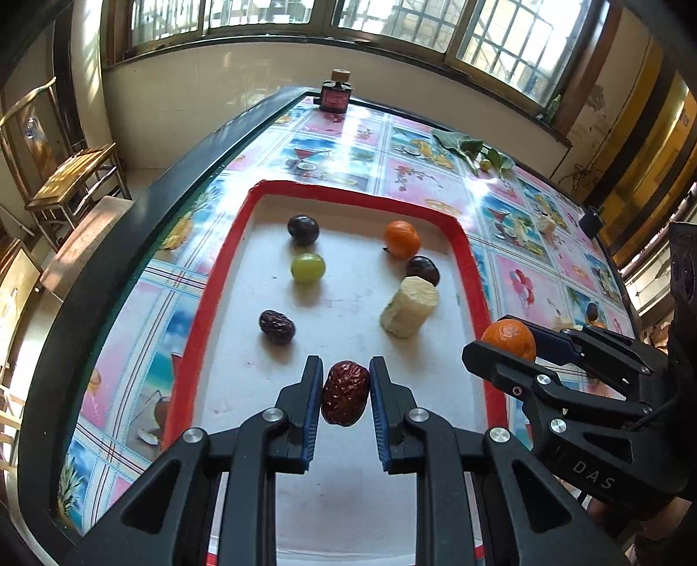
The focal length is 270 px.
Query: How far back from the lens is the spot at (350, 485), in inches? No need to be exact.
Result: Around 5 in.
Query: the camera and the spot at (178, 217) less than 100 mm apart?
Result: no
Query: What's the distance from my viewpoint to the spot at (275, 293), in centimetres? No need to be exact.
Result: The camera is 19 cm from the spot at (275, 293).
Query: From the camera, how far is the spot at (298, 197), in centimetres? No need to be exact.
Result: The spot at (298, 197) sits about 24 cm away.
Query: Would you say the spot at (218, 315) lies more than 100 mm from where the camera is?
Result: yes
